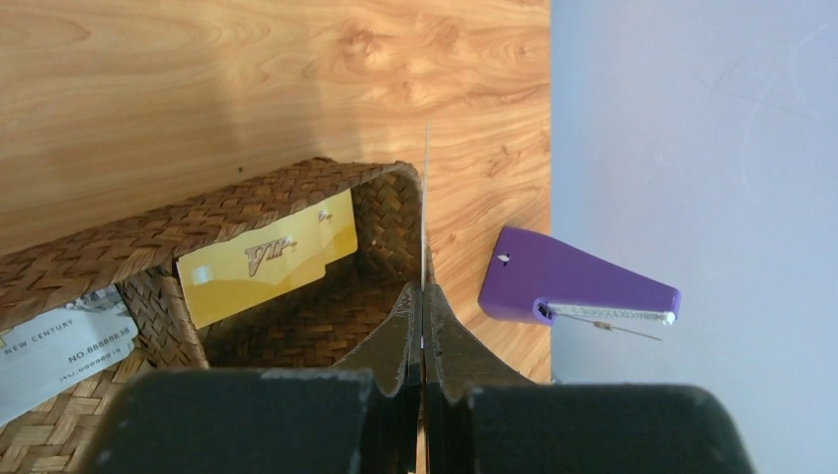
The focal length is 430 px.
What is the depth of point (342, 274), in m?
0.325
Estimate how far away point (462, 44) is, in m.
0.414
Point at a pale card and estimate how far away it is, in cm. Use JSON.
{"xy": [59, 345], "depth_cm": 18.4}
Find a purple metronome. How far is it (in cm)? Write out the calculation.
Pixel: (572, 281)
Edges: (488, 267), (674, 321)
Span in pixels = √((674 - 488)² + (321 - 267)²) = 194 px
Real span ≈ 20.1 cm
Depth = focal length · real span / span in pixels = 430 · 20.1 / 194 = 44.6 cm
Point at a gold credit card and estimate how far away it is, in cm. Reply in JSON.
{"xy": [267, 256], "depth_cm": 23.9}
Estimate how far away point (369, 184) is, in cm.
28.9
